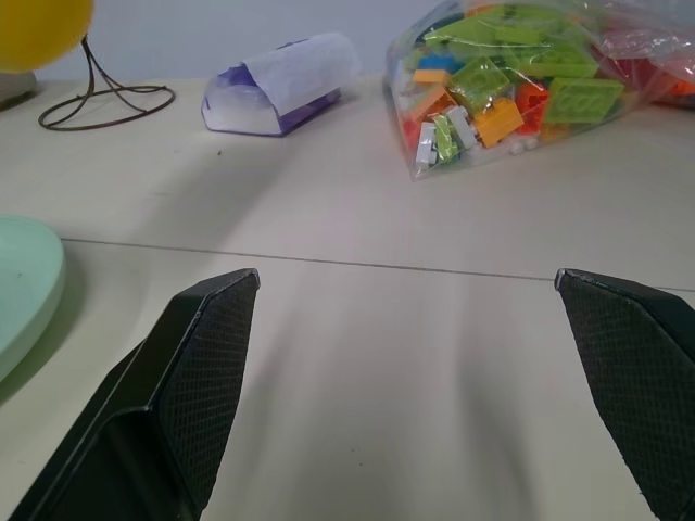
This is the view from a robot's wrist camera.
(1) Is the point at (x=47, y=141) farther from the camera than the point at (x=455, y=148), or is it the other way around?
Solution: the point at (x=47, y=141)
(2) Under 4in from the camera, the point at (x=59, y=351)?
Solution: no
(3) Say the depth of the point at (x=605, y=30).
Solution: 14in
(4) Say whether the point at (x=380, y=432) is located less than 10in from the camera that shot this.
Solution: yes
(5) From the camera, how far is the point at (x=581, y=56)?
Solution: 13in
